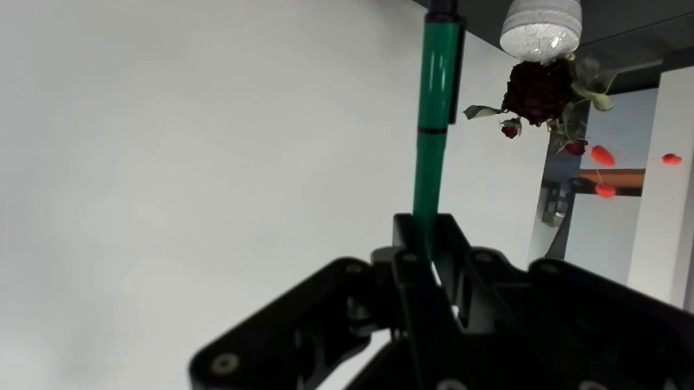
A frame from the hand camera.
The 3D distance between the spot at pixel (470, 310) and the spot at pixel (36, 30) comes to 490 mm.
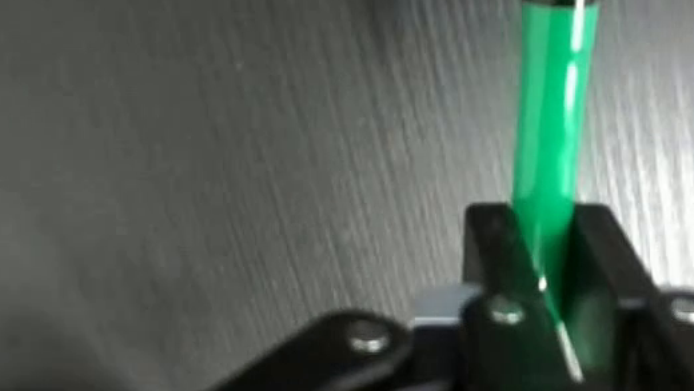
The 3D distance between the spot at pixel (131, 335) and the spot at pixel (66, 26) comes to 92 mm.
